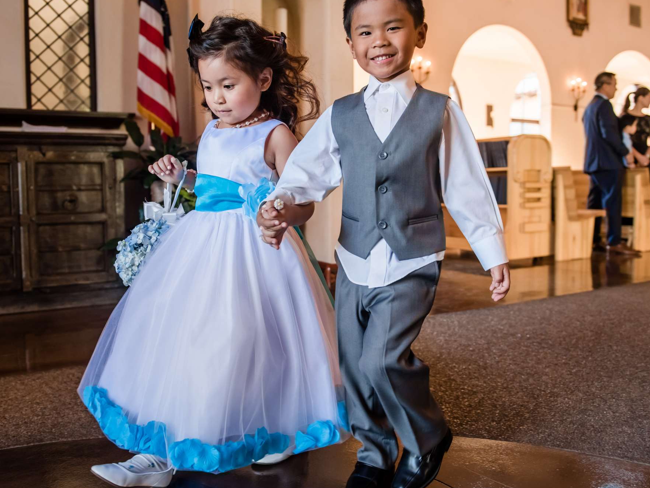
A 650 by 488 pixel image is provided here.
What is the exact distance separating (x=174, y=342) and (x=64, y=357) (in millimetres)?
1588

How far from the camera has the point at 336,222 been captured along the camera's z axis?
5.14 metres

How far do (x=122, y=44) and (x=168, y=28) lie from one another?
17.6 inches

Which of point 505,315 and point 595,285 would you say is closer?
point 505,315

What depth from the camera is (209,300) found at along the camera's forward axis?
1.45 metres

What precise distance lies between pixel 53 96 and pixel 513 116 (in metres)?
11.0

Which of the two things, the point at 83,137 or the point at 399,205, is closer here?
the point at 399,205

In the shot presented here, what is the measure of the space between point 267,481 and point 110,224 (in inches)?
116

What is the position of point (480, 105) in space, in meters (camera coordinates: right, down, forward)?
(3.19, -2.85, 12.35)

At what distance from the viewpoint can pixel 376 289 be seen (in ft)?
4.59

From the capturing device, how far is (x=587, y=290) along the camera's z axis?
13.9 ft

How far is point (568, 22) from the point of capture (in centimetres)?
861

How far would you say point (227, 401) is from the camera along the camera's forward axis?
4.58 ft

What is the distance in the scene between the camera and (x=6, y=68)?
14.9 feet

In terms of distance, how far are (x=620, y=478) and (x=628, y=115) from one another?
5.77 m

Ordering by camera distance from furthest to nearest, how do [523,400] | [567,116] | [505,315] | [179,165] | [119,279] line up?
1. [567,116]
2. [119,279]
3. [505,315]
4. [523,400]
5. [179,165]

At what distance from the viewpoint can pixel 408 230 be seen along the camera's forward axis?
1365 mm

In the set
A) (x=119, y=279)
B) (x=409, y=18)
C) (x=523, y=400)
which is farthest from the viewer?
(x=119, y=279)

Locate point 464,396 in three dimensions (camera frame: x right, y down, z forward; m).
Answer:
(0.51, 0.56, 2.22)

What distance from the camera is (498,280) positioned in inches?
54.3

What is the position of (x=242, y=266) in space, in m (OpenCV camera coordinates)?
(-0.21, 0.06, 1.52)

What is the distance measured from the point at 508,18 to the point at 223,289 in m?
7.61
